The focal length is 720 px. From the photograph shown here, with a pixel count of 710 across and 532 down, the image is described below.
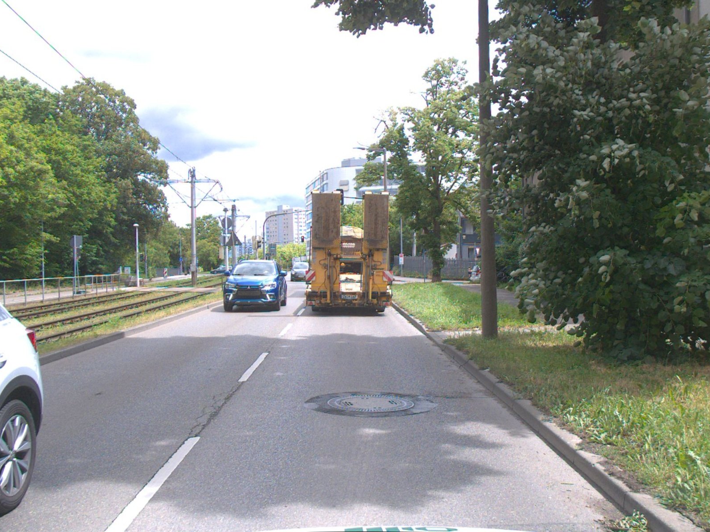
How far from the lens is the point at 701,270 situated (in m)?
8.33

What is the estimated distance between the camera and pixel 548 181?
960 cm

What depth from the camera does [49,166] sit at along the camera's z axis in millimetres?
49541

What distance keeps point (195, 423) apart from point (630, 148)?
233 inches

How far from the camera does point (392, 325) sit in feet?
58.9

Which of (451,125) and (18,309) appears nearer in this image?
(18,309)

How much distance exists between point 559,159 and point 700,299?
7.91 feet

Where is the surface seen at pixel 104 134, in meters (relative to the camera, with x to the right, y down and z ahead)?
(-22.83, -11.46, 65.45)

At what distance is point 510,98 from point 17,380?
7.34 metres

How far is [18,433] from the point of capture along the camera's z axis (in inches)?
177

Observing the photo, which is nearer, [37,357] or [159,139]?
[37,357]

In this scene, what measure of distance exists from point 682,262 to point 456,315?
362 inches

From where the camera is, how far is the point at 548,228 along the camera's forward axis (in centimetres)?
961

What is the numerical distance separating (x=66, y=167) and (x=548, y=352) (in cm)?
4893

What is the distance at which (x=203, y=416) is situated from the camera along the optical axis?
7.27 metres

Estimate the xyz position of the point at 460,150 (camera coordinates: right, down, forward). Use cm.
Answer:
(600, -623, 4048)

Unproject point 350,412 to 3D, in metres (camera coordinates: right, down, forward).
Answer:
(-0.05, 1.43, 7.35)

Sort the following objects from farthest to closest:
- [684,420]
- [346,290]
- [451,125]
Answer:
[451,125], [346,290], [684,420]

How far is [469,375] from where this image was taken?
32.3ft

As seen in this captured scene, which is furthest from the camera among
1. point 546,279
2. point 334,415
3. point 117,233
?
point 117,233

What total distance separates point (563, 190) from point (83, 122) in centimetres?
6014

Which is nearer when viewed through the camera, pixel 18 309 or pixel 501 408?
pixel 18 309

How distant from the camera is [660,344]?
903cm
